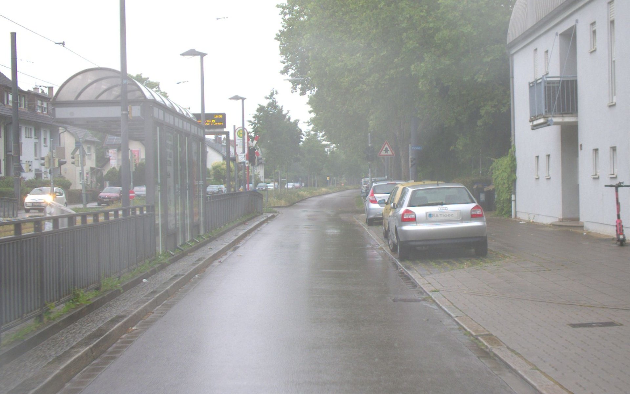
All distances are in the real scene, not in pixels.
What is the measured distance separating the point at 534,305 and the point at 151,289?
4942mm

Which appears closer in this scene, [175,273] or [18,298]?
[18,298]

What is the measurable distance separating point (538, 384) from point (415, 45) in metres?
33.6

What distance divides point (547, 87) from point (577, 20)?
194 centimetres

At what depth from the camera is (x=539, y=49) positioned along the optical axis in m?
34.3

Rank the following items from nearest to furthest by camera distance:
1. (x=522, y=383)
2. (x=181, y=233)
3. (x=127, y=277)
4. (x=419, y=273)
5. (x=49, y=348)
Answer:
(x=522, y=383) → (x=49, y=348) → (x=127, y=277) → (x=419, y=273) → (x=181, y=233)

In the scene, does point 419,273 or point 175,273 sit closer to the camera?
point 175,273

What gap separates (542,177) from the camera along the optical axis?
113 ft

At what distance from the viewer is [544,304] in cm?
1356

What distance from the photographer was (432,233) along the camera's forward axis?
820 inches

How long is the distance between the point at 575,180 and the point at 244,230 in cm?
918

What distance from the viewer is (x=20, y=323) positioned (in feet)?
30.0

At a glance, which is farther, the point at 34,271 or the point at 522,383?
the point at 34,271

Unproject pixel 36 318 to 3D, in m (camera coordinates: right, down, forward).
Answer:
(-2.39, 1.08, 9.72)

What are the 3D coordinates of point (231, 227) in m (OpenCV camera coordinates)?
(-2.20, 0.92, 30.21)

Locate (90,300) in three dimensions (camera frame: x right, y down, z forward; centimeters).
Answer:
(-230, 110, 1163)

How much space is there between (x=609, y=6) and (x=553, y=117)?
3.43m

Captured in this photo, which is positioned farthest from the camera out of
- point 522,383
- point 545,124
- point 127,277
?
point 545,124

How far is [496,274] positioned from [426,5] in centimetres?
2619

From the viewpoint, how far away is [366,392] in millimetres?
8204

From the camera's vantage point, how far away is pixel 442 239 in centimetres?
2083

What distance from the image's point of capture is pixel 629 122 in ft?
78.9

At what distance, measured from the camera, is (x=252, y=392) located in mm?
8256
